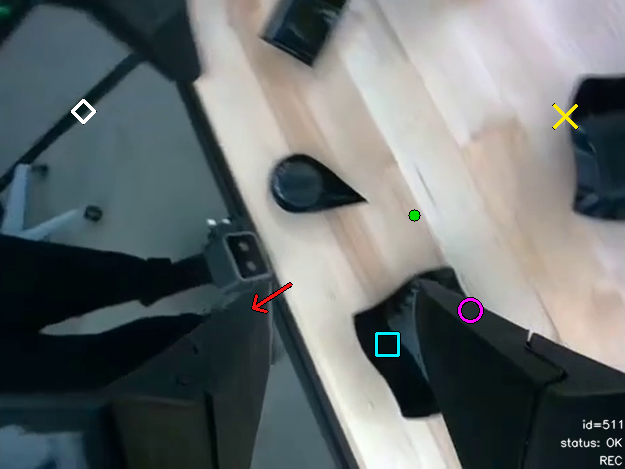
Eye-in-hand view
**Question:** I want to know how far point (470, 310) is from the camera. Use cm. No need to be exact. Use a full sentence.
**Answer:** The distance between the camera and point (470, 310) comes out to 9 centimeters.

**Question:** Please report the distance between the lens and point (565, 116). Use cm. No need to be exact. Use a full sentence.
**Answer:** Measured from the camera, point (565, 116) is 29 centimeters away.

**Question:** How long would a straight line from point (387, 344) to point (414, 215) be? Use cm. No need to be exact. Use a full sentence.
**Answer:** The straight-line distance between point (387, 344) and point (414, 215) is 10 centimeters.

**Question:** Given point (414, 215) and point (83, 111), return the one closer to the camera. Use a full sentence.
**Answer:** Depth-wise, of point (414, 215) and point (83, 111), the nearer is point (414, 215).

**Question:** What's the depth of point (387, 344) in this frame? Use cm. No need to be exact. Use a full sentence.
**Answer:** The camera is separated from point (387, 344) by 31 centimeters.

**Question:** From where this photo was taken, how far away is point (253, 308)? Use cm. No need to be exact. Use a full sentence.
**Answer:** The distance from the camera to point (253, 308) is 9 centimeters.

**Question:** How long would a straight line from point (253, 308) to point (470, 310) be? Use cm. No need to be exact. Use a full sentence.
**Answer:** The straight-line distance between point (253, 308) and point (470, 310) is 4 centimeters.

